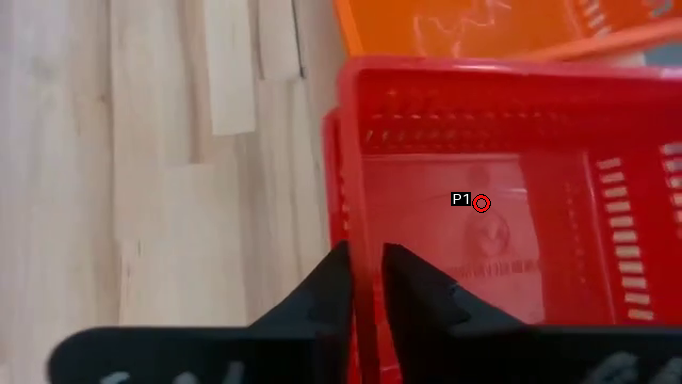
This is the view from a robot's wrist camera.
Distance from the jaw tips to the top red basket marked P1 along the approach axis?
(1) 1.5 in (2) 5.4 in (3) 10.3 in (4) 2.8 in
4
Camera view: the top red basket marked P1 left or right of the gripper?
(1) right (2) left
1
